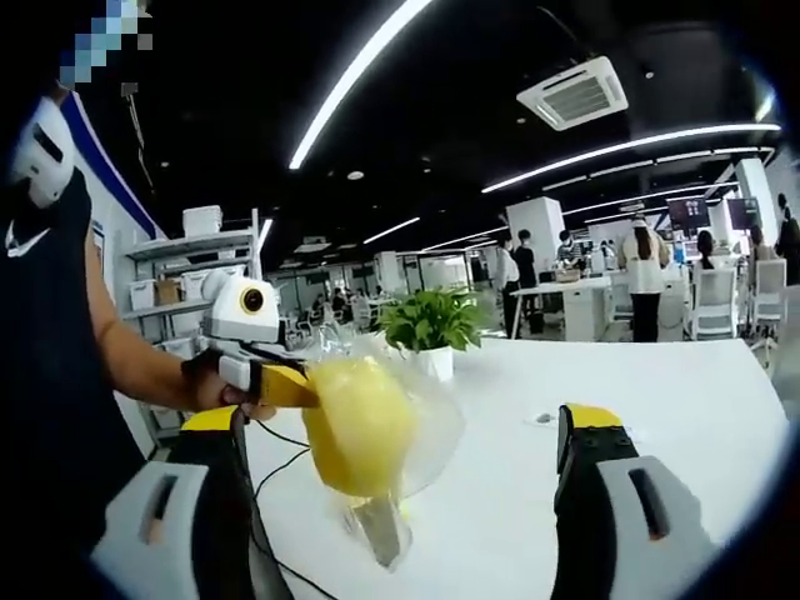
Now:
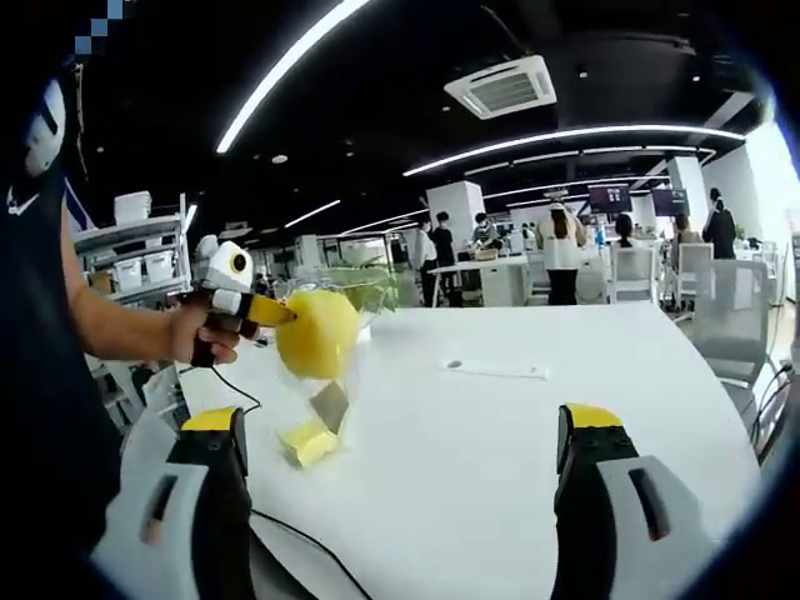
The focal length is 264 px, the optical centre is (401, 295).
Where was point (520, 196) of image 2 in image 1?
[598, 211]
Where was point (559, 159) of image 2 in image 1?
[634, 170]
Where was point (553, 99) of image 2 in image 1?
[624, 105]
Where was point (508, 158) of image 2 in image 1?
[584, 171]
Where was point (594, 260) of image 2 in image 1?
[676, 282]
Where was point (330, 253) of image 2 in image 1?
[410, 269]
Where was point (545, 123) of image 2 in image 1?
[618, 131]
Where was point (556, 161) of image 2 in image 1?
[632, 173]
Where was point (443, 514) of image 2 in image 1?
out of view
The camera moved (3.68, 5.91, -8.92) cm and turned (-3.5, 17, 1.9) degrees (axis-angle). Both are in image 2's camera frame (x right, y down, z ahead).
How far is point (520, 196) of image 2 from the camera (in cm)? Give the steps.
Match in image 1: (598, 211)
Lens distortion: too large to triangulate
Depth ≈ 543.1 cm
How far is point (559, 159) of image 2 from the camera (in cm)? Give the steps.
Match in image 1: (634, 170)
Lens distortion: too large to triangulate
Depth ≈ 398.5 cm
